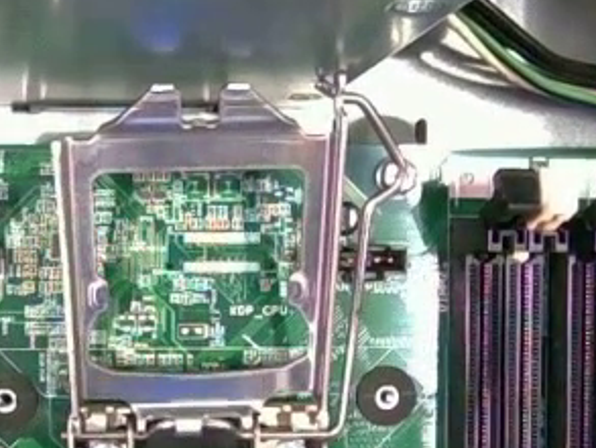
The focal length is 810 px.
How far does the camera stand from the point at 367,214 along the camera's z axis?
0.146 m

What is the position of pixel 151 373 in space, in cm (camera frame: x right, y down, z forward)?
(-2.8, 2.8, 14.9)

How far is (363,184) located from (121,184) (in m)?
0.047

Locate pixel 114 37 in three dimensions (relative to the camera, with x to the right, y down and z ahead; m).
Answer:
(-0.024, -0.025, 0.105)

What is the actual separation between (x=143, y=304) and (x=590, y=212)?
0.085m

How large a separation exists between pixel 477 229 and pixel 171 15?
0.087m

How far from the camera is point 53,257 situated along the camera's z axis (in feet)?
0.490

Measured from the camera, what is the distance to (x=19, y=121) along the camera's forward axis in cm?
15.1

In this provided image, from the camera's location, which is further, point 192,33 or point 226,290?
point 226,290

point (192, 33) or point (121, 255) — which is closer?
point (192, 33)

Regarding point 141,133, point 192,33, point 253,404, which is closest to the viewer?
point 192,33

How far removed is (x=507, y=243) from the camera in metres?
0.157

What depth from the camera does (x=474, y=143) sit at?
17.3 cm

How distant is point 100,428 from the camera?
0.147 metres

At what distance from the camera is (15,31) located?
3.91 inches

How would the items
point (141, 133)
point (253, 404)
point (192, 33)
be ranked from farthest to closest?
point (253, 404), point (141, 133), point (192, 33)

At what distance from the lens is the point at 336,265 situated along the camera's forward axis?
14.2 cm

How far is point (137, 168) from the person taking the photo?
133 millimetres

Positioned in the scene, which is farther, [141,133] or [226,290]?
[226,290]

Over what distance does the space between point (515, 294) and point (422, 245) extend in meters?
0.020

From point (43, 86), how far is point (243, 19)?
51 millimetres

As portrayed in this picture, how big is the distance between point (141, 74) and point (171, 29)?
0.092 ft

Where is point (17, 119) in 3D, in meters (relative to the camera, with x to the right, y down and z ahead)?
(-0.054, -0.021, 0.151)
